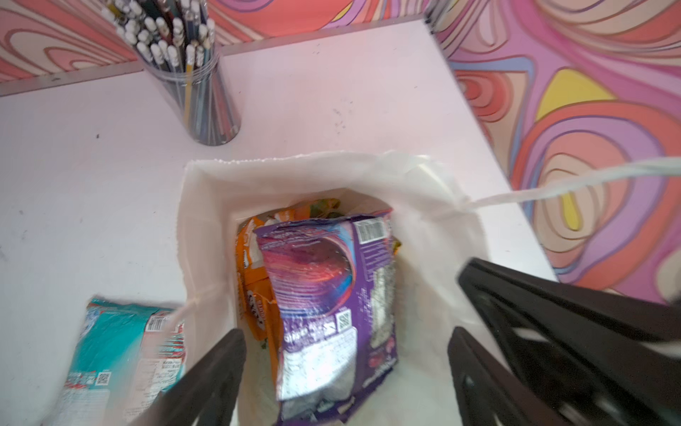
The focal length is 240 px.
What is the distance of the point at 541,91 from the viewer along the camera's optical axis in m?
0.462

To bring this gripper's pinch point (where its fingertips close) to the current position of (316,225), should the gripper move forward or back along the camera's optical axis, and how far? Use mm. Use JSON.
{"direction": "forward", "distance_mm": 83}

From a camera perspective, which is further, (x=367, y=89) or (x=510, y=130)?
(x=510, y=130)

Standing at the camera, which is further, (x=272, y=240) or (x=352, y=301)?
(x=352, y=301)

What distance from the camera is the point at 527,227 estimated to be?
1.654 ft

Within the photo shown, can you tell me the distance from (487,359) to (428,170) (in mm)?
117

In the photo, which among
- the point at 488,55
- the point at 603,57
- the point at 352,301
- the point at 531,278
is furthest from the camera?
the point at 488,55

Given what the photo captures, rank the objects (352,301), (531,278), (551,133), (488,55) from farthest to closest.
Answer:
(488,55) > (551,133) > (352,301) > (531,278)

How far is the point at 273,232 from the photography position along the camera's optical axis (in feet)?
0.520

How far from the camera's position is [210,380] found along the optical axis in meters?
0.077

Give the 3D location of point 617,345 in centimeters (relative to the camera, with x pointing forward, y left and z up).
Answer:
(9.0, -10.3, -4.8)

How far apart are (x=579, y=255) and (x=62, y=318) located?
0.868m

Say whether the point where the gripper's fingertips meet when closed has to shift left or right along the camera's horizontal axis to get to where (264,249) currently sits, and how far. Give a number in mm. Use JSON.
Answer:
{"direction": "left", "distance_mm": 49}

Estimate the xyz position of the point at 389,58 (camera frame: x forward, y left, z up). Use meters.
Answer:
(0.516, -0.102, 0.304)

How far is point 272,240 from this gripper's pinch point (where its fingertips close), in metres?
0.083

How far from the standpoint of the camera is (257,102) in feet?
1.383

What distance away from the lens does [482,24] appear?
51.9 centimetres

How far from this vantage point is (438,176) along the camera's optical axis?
166 mm

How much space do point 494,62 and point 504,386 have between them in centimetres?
64.2

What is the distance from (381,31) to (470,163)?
13.13 inches

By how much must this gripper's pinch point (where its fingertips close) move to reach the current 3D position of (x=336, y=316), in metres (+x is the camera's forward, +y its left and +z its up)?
(0.075, 0.004, -0.020)

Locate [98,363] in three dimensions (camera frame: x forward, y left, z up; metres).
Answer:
(0.272, 0.280, -0.165)

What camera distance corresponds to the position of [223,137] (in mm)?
378

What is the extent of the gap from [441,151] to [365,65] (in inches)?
9.06

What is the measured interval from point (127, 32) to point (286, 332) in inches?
10.82

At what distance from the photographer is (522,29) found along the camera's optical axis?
45.7 centimetres

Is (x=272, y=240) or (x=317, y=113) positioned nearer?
(x=272, y=240)
